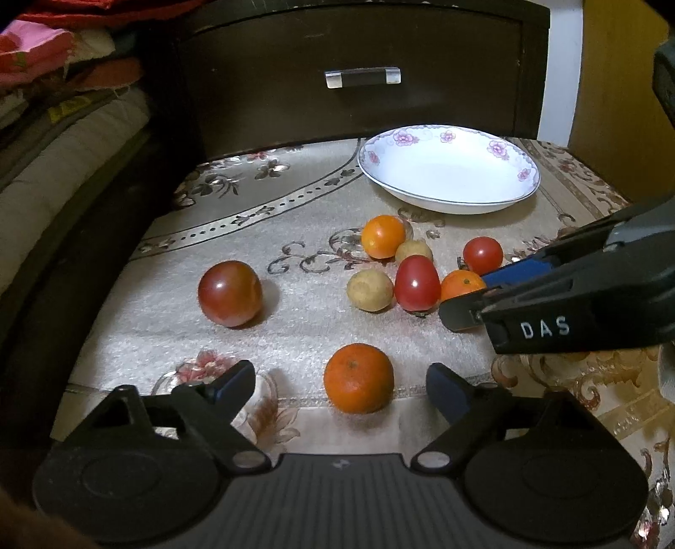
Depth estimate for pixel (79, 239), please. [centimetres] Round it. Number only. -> 20
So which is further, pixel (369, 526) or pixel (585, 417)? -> pixel (585, 417)
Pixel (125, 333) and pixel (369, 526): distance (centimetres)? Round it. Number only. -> 23
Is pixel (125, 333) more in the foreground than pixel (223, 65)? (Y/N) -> Y
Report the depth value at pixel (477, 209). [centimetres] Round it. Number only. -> 22
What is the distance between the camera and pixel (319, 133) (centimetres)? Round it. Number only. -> 37
